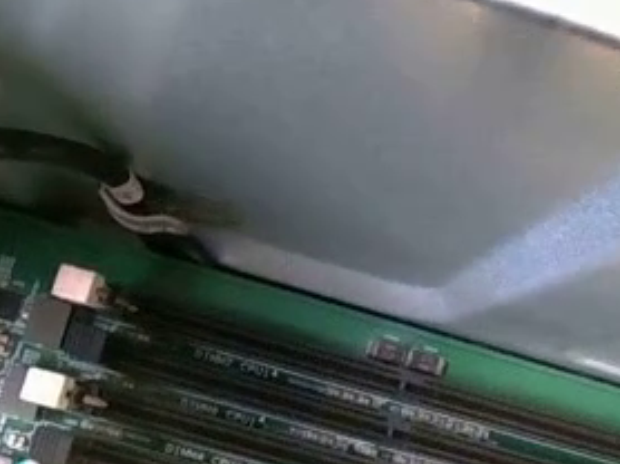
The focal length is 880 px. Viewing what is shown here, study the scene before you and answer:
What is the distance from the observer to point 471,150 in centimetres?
10.5

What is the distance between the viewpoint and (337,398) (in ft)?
0.594

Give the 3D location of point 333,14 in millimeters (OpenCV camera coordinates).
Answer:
(2, -20, 83)

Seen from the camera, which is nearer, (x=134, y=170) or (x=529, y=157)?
(x=529, y=157)

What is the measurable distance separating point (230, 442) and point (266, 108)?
0.088 metres

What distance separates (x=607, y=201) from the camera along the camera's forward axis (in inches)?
4.11

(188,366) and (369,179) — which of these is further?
(188,366)

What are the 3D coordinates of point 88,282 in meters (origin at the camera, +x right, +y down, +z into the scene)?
(-0.042, 0.010, 0.166)

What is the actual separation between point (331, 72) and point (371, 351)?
3.96 inches

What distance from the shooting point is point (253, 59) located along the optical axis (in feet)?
0.318

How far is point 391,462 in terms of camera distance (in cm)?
18.0

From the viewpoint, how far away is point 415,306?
0.610 ft

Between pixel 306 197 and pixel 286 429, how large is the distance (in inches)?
2.37

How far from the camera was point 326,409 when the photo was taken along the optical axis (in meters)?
0.179

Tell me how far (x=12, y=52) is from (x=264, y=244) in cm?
7.7

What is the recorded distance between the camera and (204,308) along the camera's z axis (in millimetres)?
184

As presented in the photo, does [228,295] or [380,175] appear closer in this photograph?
[380,175]
